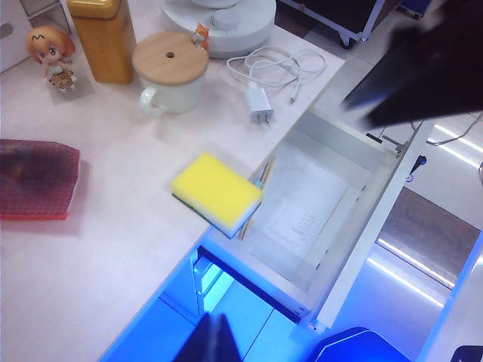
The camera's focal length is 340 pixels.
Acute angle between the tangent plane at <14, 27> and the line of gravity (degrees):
2
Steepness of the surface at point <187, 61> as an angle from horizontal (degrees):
2
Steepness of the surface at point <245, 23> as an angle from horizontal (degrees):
2
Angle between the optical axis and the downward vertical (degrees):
31
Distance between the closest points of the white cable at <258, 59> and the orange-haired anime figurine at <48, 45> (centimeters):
23.5
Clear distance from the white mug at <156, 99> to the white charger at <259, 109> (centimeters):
6.8
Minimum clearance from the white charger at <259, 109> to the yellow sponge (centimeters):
10.7
